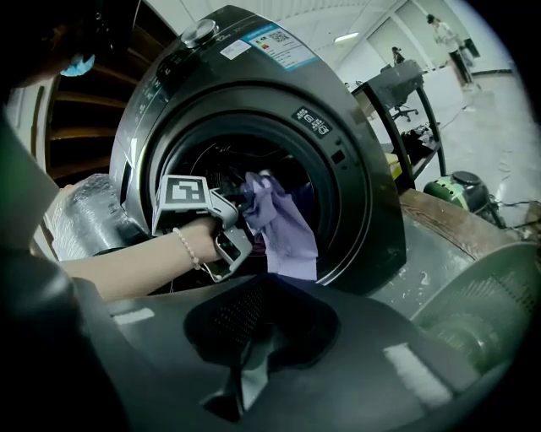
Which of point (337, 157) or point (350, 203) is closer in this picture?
point (337, 157)

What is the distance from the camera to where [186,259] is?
140 mm

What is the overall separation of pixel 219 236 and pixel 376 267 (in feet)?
1.22

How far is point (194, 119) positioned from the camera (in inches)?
6.19

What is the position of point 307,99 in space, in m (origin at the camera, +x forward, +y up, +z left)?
(0.135, 0.152, -0.051)

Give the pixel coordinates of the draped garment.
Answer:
(286, 226)

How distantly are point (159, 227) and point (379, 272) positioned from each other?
48.5 cm

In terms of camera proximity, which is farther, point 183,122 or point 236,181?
point 236,181

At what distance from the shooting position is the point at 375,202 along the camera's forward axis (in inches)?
7.51

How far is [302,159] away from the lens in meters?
0.18

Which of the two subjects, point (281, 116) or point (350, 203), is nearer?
point (281, 116)

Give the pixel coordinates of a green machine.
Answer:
(461, 190)

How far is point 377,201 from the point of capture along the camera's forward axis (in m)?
0.19

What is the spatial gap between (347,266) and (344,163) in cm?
21.7

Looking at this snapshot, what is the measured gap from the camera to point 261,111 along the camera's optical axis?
0.15m

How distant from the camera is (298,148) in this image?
6.81 inches

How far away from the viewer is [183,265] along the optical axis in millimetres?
137

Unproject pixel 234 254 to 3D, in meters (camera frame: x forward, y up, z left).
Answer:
(0.177, -0.061, 0.051)

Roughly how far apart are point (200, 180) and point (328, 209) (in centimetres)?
21.5
